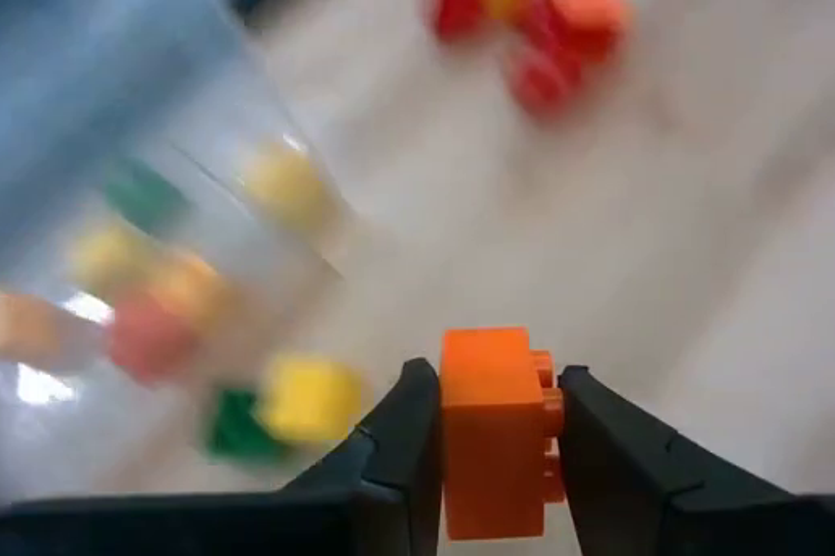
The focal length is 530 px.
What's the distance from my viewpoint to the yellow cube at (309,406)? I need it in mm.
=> Its depth is about 209mm.
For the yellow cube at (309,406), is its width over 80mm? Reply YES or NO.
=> NO.
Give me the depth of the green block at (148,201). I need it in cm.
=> The green block at (148,201) sits about 31.0cm away.
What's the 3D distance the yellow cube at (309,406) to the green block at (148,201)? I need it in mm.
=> ~189mm
